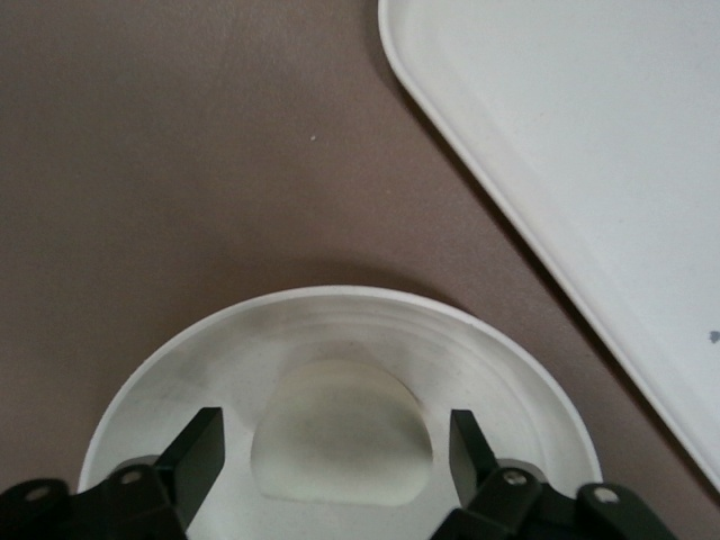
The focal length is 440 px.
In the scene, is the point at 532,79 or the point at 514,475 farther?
the point at 532,79

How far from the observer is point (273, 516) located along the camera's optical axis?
0.611ft

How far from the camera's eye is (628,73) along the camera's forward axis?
15.6cm

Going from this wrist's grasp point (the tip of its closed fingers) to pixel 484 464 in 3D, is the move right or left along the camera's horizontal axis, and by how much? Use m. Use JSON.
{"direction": "right", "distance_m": 0.043}

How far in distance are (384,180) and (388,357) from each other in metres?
0.067

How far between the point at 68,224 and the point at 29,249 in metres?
0.019

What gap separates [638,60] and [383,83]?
3.61 inches

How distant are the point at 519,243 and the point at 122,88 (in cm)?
15.9

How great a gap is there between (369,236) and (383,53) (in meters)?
0.066

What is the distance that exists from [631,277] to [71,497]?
196 mm

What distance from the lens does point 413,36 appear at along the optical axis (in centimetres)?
15.0

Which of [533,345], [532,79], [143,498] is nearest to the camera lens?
[143,498]

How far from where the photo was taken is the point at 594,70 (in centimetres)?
15.5

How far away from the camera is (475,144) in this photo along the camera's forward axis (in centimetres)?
15.9

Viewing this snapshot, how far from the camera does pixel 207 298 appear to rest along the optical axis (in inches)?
6.76

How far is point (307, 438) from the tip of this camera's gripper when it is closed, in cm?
3.1

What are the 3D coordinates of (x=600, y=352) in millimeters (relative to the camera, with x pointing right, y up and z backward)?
(97, -32, -177)

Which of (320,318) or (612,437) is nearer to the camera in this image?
(320,318)

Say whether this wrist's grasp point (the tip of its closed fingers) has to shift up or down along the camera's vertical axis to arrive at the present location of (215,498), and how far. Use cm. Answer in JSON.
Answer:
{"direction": "down", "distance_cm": 3.3}

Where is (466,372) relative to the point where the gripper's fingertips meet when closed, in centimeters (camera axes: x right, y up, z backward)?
(5.0, 2.4, -0.4)

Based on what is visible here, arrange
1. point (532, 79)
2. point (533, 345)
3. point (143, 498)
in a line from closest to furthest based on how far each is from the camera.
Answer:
point (143, 498), point (532, 79), point (533, 345)

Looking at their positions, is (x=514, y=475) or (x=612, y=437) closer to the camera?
(x=514, y=475)

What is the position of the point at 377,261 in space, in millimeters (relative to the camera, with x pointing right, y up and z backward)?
(5, 5, -169)

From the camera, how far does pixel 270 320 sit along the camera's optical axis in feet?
0.535

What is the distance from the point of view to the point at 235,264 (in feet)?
0.556

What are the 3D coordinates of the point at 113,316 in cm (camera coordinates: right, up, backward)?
(-10.0, -1.7, -17.3)

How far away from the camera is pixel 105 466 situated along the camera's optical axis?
0.157 meters
